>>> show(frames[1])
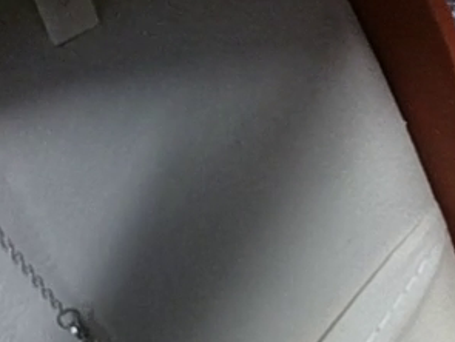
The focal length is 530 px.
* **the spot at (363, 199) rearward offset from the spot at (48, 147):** 0.02 m.
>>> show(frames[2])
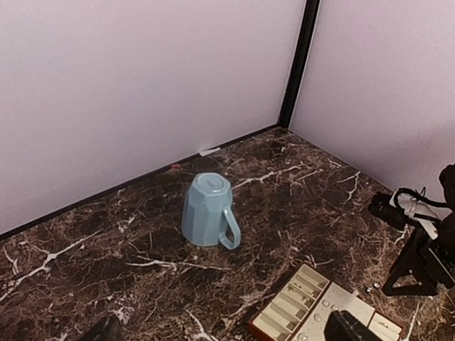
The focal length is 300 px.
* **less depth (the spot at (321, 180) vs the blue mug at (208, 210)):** The blue mug at (208, 210).
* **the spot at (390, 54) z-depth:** 0.68 m.
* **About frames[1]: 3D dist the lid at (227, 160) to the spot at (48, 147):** 0.03 m.
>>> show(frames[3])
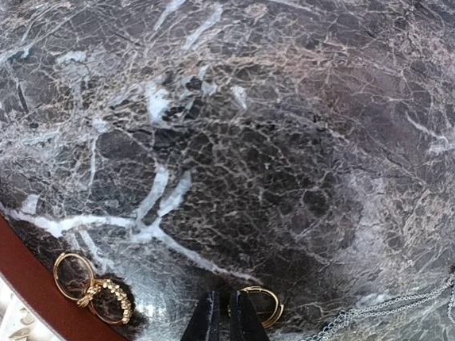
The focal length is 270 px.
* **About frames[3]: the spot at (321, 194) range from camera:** 0.10 m.
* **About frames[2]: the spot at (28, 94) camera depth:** 0.39 m.
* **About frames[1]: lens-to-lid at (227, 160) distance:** 0.09 m.
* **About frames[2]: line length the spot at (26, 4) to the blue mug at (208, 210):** 0.42 m.
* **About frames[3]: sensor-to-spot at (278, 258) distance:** 0.10 m.
